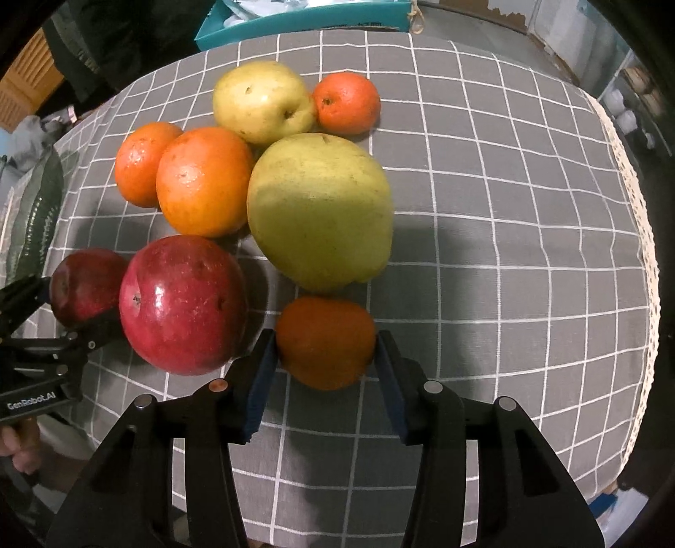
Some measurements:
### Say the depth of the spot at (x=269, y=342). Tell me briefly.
Depth: 10.3 cm.

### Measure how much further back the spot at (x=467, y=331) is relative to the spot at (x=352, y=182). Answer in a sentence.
Depth difference is 3.2 cm.

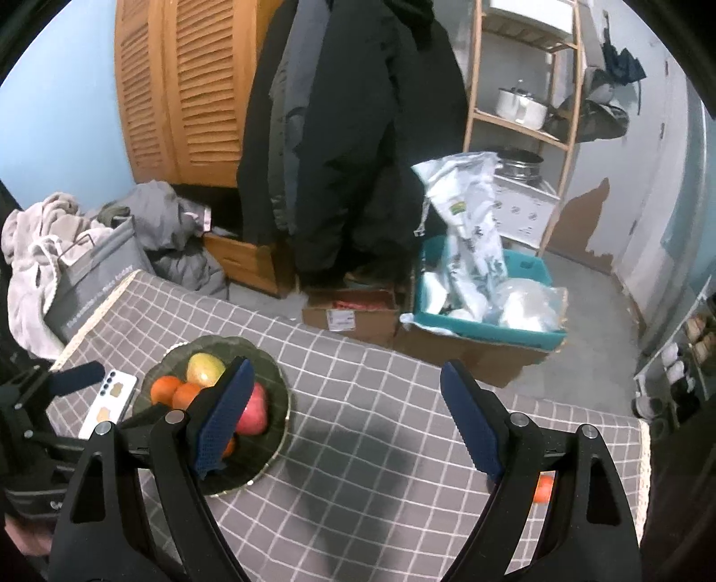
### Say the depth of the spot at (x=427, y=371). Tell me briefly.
Depth: 37.5 cm.

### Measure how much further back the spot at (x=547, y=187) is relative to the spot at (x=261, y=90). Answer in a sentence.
Depth difference is 10.3 cm.

